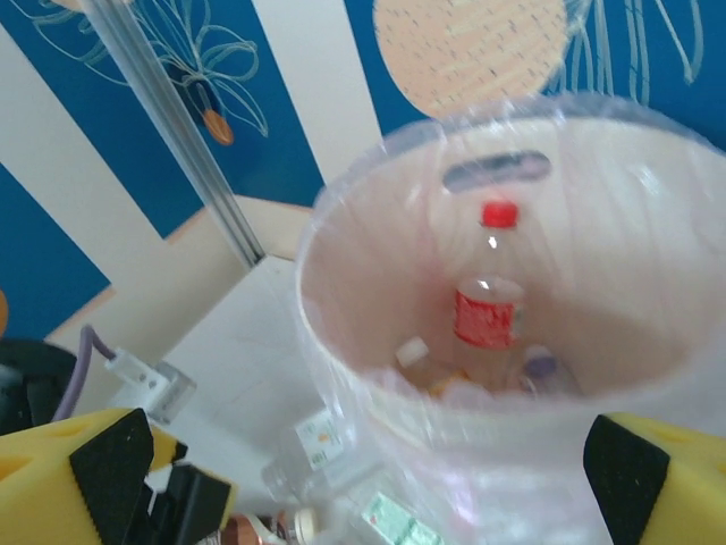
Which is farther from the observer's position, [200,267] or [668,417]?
[200,267]

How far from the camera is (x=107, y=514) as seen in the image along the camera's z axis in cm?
8.1

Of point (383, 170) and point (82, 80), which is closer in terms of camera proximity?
point (383, 170)

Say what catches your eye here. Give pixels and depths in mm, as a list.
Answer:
- bin (489, 426): 178 mm

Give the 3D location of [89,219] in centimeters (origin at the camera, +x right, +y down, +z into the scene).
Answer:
(-40.4, -7.9, 65.7)

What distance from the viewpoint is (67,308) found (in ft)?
2.16

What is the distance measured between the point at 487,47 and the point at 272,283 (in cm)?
53.7

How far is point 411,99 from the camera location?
17.74 inches

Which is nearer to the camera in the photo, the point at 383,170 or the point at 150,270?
the point at 383,170

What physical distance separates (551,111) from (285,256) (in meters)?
0.59

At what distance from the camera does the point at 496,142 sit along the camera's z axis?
0.37 m

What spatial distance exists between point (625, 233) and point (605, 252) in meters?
0.03

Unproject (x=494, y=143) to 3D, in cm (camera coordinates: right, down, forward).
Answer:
(11.1, -10.7, 37.0)

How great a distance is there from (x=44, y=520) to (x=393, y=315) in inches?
13.55

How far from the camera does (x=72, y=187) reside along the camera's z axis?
24.85 inches

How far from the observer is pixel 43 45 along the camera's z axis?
572mm

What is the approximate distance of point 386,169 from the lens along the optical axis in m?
0.36

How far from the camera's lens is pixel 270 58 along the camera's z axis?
0.52 meters
